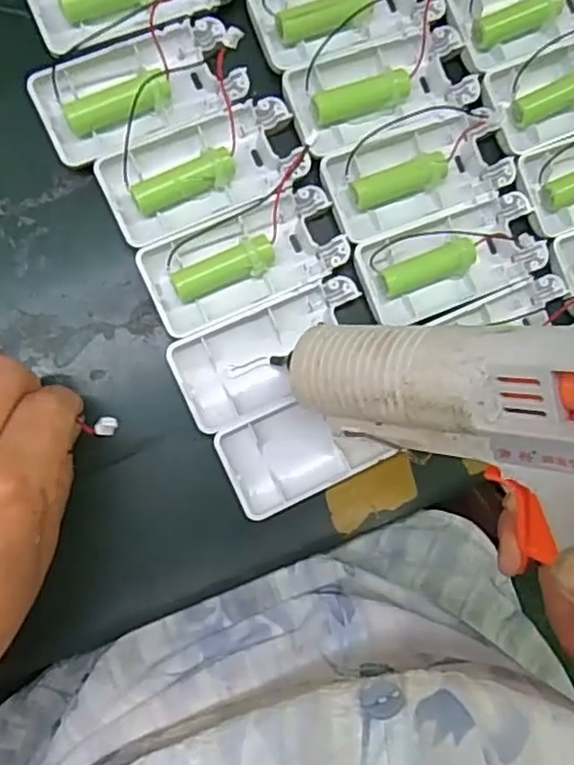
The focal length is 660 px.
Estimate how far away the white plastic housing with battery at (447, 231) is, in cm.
33.1
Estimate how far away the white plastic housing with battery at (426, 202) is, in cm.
33.0
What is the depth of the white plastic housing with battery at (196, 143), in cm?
31.6
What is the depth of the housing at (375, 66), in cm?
32.9
